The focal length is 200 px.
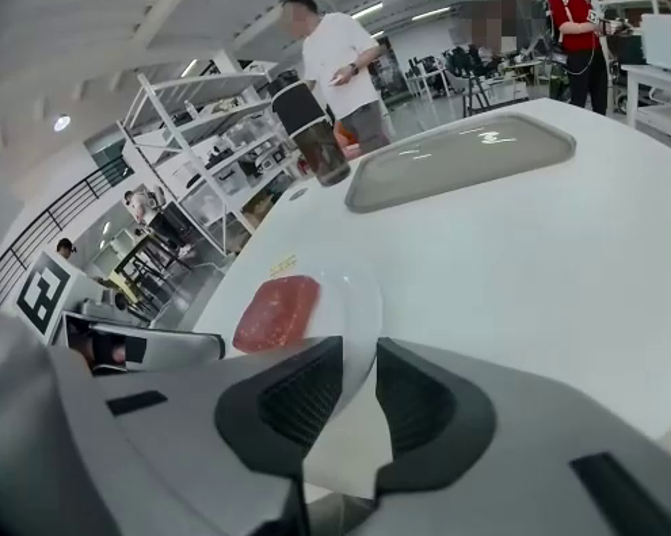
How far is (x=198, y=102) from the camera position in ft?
5.893

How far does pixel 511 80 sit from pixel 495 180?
3.741 metres

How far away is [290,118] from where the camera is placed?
1.135ft

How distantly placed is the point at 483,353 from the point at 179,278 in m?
3.605

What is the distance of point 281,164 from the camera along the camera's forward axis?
2431 mm

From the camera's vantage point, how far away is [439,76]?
3.467 m

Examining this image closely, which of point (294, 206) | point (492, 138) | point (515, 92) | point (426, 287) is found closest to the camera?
point (426, 287)

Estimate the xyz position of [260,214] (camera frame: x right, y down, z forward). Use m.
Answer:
(-0.778, -0.535, 2.038)

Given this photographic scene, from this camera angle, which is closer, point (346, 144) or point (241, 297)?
point (241, 297)

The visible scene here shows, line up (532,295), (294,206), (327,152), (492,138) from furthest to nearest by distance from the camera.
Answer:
(294,206)
(327,152)
(492,138)
(532,295)

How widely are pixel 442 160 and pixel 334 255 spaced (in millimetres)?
240

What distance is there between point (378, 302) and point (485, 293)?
89 millimetres

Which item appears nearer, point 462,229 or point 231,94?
point 462,229

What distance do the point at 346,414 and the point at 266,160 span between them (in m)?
3.052

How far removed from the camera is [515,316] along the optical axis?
0.112 meters

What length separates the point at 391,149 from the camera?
1.404ft

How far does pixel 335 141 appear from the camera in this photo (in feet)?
1.277

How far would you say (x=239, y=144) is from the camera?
2.037 metres

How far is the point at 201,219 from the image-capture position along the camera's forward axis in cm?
192.2

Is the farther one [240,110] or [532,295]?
[240,110]

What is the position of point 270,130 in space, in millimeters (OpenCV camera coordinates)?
(-869, -1694, 2211)

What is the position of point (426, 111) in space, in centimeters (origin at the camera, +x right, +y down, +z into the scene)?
(187.9, -330.3, 331.9)

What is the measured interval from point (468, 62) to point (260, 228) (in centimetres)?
574.0
